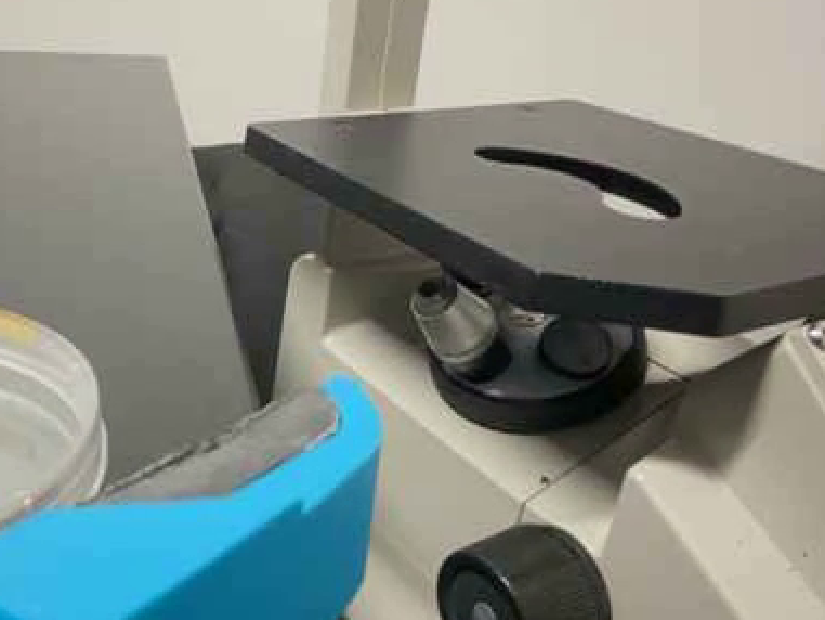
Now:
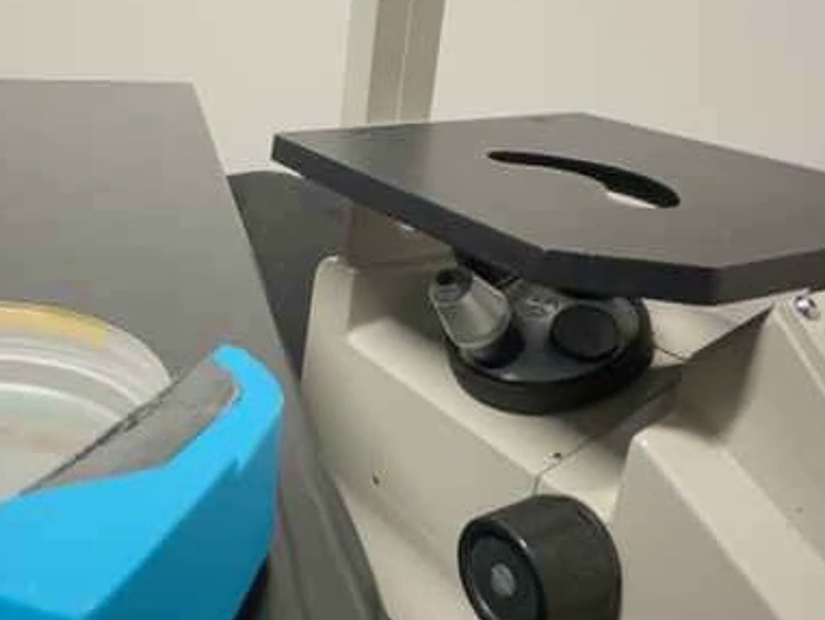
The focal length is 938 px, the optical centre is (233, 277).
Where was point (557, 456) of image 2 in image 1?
[544, 480]
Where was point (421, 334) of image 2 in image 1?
[400, 339]
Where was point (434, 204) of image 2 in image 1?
[418, 214]
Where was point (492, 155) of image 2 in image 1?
[480, 151]
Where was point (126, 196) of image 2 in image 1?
[88, 190]
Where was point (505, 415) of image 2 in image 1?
[489, 432]
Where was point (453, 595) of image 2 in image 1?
out of view
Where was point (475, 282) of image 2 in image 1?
[460, 293]
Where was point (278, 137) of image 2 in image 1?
[251, 129]
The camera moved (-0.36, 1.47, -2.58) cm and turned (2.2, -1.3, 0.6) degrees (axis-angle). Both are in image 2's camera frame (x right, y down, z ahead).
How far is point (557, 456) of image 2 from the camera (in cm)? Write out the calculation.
Match in image 1: (544, 480)
Lens distortion: small
Corrected for the turn = (544, 480) rotated by (-2.2, 1.3, -0.6) degrees = (573, 516)
Disparity in y = 516 − 456 = 60 px
Pixels from centre = 516 − 277 = 239 px
Depth = (focal length × move down − pixels from centre × move ahead) ÷ disparity = (938 × 1.47 − 239 × (-2.58)) ÷ 60 = (1378.86 − (-616.62)) ÷ 60 = 1995.48 ÷ 60 = 33.3 cm
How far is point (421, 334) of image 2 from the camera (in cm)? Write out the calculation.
Match in image 1: (400, 339)
Lens distortion: small
Corrected for the turn = (400, 339) rotated by (-2.2, 1.3, -0.6) degrees = (423, 374)
Disparity in y = 374 − 334 = 40 px
Pixels from centre = 374 − 277 = 97 px
Depth = (focal length × move down − pixels from centre × move ahead) ÷ disparity = (938 × 1.47 − 97 × (-2.58)) ÷ 40 = (1378.86 − (-250.26)) ÷ 40 = 1629.12 ÷ 40 = 40.7 cm
